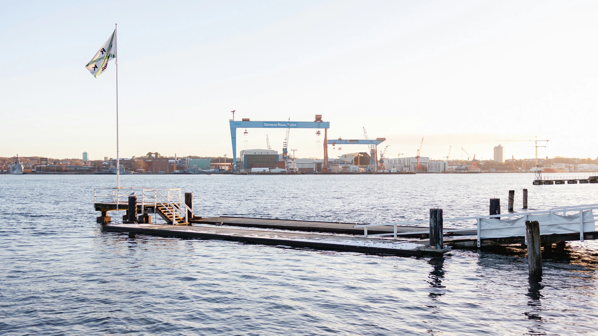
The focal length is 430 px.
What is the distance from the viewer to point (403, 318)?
1151 centimetres

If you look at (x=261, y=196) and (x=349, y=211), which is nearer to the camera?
(x=349, y=211)

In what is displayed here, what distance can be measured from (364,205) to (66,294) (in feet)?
137

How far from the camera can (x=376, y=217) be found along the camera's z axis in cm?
3884

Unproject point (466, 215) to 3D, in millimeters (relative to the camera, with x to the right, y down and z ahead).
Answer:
(15446, 4419, 39567)

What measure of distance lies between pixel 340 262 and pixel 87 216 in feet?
103

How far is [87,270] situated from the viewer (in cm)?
1724

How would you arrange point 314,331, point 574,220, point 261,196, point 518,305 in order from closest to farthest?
point 314,331, point 518,305, point 574,220, point 261,196

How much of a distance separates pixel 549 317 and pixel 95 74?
28746 mm

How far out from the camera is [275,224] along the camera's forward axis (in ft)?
91.2

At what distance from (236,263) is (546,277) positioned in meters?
12.0

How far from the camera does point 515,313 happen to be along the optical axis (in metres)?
11.8

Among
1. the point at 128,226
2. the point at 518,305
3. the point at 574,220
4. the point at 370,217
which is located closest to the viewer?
the point at 518,305

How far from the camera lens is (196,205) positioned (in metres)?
53.0

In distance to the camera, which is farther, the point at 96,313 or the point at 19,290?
the point at 19,290

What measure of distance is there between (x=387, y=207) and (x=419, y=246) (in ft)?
103

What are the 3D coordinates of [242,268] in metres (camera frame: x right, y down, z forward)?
(-2.29, 4.10, 17.37)

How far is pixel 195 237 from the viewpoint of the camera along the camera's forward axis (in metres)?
24.6

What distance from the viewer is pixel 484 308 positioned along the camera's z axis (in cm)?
1221

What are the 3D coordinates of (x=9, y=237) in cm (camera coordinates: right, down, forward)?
(-1808, 437, 2670)

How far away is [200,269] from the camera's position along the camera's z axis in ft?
57.0

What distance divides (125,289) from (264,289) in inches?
185

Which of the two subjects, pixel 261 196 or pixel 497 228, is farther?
pixel 261 196
